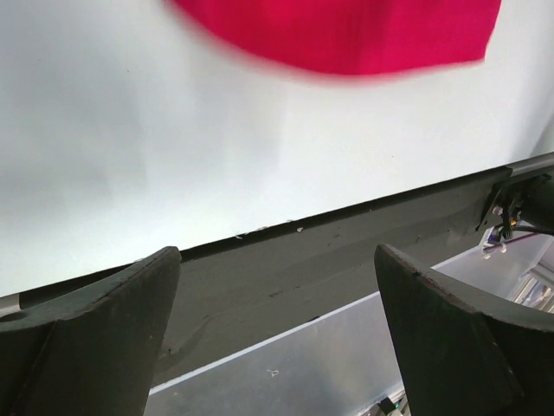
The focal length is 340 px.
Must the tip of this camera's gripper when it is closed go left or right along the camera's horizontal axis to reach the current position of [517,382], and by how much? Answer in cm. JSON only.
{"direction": "right", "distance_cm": 4.6}

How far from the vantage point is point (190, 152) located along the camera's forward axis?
0.590 feet

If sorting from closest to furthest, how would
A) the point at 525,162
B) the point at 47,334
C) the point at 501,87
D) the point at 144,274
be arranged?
the point at 47,334
the point at 144,274
the point at 501,87
the point at 525,162

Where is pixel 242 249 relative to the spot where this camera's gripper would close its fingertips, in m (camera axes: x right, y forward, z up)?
(-0.024, 0.089, -0.009)

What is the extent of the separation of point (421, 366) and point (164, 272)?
0.094m

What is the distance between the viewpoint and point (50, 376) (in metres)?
0.066

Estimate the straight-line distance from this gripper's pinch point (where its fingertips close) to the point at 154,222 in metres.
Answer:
0.082

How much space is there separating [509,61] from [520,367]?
1.038 ft

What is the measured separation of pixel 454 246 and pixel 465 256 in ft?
0.182

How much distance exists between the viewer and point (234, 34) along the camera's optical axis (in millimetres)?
159

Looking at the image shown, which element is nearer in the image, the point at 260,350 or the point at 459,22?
the point at 459,22

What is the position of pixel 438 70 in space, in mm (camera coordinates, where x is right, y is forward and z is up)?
(117, 248, 103)

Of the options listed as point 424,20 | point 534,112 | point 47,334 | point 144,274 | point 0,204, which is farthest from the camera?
point 534,112

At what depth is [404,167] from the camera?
0.291m

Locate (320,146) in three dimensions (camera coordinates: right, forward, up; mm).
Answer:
(27, 227, 43)

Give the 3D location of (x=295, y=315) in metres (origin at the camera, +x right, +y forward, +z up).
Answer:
(0.015, 0.319, -0.099)

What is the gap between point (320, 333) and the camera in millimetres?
366

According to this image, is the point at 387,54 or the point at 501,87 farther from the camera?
the point at 501,87

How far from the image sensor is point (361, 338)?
437 millimetres

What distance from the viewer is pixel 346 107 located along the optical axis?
8.68 inches

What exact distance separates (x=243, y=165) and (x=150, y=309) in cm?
11.0

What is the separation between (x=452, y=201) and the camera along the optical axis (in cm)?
36.6

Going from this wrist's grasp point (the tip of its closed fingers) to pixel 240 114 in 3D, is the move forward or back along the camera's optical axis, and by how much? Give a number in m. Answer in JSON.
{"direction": "forward", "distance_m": 0.034}

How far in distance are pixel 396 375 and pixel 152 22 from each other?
2.229 feet

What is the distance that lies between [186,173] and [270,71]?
71 mm

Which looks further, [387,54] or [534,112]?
[534,112]

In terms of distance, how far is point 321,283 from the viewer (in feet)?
1.030
